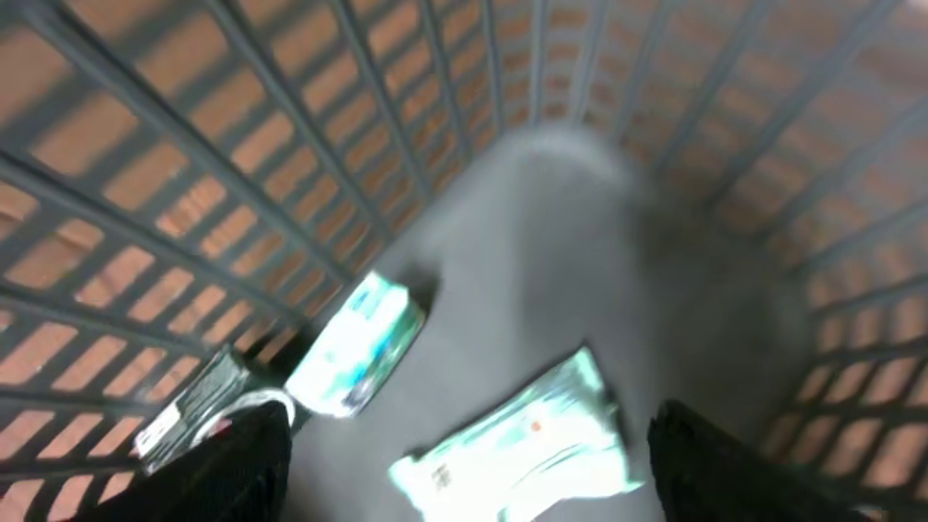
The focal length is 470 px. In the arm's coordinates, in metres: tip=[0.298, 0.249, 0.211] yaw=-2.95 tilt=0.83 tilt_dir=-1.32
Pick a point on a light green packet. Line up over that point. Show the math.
Light green packet: pixel (540, 456)
Going straight down, the gripper lands at: (483, 438)
Offset right in the image ≈ 0.031 m
Offset up in the image ≈ -0.009 m
Image right, in the arm's axes = (cos(yaw), sin(yaw)) = (cos(-2.95), sin(-2.95)) = (-0.982, -0.190)
Image up, in the arm's axes = (-sin(yaw), cos(yaw)) = (0.190, -0.982)
Move = offset right * image right + offset up * image up = 0.031 * (-0.982, -0.190) + (-0.009) * (0.190, -0.982) = (-0.032, 0.003) m
Target = tip + move = (0.298, 0.249) + (-0.032, 0.003) = (0.266, 0.252) m
Distance to move = sqrt((-0.032)^2 + 0.003^2) = 0.032 m
Lined up before moving (within 0.02 m)? 0.032 >= 0.02, so no
